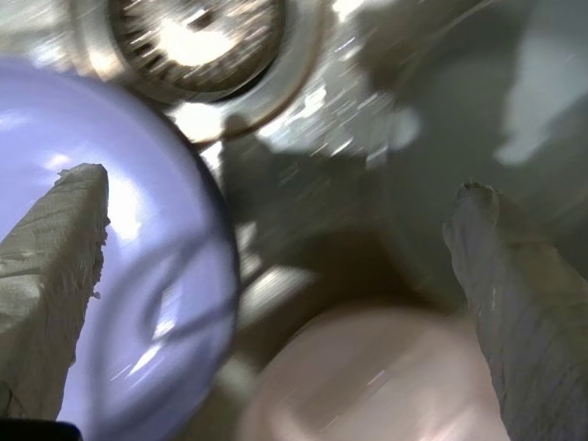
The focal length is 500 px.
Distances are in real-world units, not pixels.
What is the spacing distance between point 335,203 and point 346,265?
0.033 metres

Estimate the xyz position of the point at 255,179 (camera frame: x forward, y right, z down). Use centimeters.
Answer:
(24.8, -1.9, -2.0)

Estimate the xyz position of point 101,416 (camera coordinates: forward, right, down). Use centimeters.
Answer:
(24.7, -9.9, 10.1)

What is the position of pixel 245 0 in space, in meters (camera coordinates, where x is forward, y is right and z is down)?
(0.230, -0.023, -0.102)

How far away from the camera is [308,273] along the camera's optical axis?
259mm

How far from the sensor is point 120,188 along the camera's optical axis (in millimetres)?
224

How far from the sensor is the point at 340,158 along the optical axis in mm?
254

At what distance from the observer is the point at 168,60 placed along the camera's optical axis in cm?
23.4

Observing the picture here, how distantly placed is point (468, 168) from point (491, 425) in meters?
0.120

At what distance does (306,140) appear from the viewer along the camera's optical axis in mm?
250

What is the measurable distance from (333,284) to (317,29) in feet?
0.409

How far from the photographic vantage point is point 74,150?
22.0 centimetres

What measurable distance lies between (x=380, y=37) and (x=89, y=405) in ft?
0.759

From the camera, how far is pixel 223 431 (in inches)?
10.60

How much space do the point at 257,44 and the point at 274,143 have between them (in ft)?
0.154

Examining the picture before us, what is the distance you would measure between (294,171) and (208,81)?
6.1cm

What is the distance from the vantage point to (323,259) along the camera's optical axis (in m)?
0.259

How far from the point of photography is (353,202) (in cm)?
25.8
